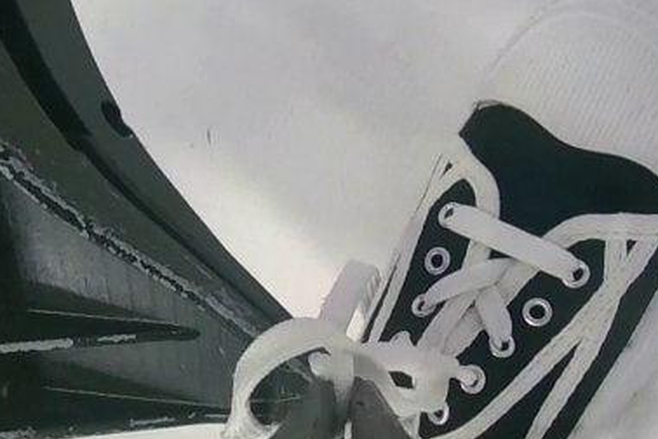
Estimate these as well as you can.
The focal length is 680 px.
Q1. Relative to the gripper, is the black tongue seen at column 549, row 180 positioned on the left or the right in this image?
A1. Right.

Q2. in the photo, which way should the gripper shift sideways to get out of the way of the shoe seen at column 573, row 236?
A2. Left.

Q3. If the gripper moves 0.1 metres forward, will its fingertips overshoot the black tongue seen at column 549, row 180? Write 1 for yes and 0 for no.
A3. 1

